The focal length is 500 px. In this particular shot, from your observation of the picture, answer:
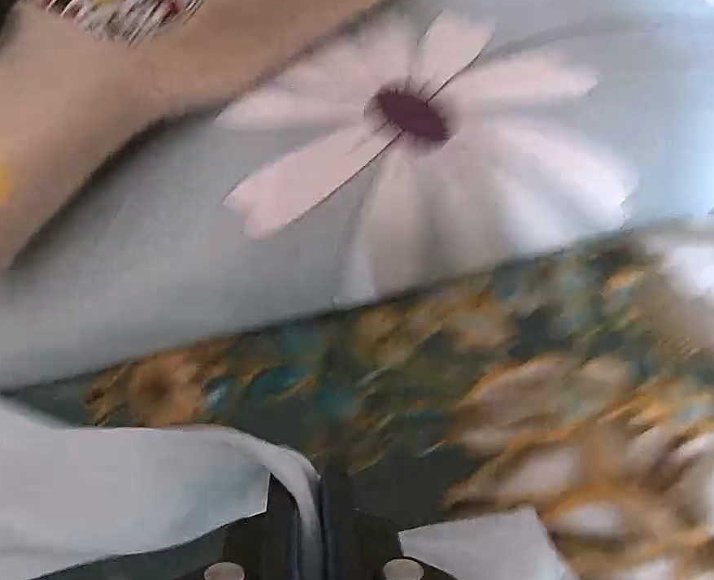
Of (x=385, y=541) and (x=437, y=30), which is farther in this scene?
(x=437, y=30)

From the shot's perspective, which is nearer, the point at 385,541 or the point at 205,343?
the point at 385,541

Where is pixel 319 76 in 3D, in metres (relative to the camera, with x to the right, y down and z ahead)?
(-0.018, -0.122, 0.266)

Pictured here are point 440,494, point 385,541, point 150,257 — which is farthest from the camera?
point 150,257

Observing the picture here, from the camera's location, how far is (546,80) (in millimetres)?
244

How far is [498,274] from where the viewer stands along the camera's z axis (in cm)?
24.9

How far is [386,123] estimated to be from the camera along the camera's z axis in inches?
9.51

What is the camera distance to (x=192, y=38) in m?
0.243

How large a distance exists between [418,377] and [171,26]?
0.229 m

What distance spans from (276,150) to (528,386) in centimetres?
16.7

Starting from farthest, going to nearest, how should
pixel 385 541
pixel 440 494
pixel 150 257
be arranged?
1. pixel 150 257
2. pixel 440 494
3. pixel 385 541

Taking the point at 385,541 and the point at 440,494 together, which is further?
the point at 440,494

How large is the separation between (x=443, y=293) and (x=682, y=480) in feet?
0.502

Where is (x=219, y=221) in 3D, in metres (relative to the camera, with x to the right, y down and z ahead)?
(-0.066, -0.034, 0.236)

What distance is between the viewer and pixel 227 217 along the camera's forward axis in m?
0.235

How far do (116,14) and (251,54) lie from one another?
0.086 meters

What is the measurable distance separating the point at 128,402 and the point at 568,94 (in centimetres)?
29.2

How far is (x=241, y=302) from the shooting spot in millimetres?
245

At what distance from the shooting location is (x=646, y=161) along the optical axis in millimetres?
240

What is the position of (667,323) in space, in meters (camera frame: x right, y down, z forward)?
(0.164, 0.012, 0.226)

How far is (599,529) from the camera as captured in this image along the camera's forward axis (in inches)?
7.27

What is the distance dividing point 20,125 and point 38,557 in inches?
8.79

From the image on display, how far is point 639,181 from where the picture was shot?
24.1 centimetres
